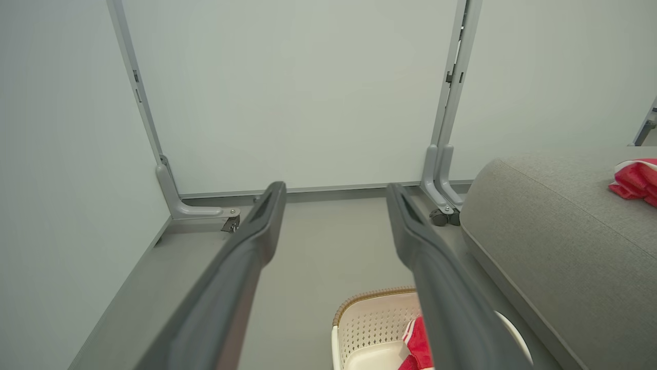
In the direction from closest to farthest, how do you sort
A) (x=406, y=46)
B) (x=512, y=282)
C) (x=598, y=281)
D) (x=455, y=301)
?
(x=455, y=301), (x=598, y=281), (x=512, y=282), (x=406, y=46)

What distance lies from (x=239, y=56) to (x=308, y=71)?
8.06 inches

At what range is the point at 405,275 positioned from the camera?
2.307ft

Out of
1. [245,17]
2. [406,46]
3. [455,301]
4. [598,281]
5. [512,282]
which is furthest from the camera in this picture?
[406,46]

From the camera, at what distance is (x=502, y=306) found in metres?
0.595

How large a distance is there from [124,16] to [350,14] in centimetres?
61.5

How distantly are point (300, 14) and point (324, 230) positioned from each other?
669mm

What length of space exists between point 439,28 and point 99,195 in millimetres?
996

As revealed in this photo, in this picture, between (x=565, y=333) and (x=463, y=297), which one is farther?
(x=565, y=333)

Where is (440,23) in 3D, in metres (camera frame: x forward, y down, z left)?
(0.761, -0.473, -0.339)

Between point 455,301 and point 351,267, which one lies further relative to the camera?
point 351,267

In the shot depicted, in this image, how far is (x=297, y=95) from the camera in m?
0.802

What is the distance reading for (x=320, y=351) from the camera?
20.90 inches

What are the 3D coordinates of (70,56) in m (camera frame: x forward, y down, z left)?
(0.434, -0.224, 0.484)

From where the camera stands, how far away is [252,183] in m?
0.925

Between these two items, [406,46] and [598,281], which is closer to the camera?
[598,281]

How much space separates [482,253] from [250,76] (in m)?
0.815

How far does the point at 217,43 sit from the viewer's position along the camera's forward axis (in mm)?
702

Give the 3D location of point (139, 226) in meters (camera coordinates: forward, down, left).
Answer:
(0.636, 0.130, 0.495)

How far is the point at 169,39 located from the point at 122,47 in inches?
5.26

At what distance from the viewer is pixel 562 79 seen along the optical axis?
0.888m

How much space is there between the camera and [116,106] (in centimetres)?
56.1

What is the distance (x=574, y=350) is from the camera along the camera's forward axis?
405 millimetres
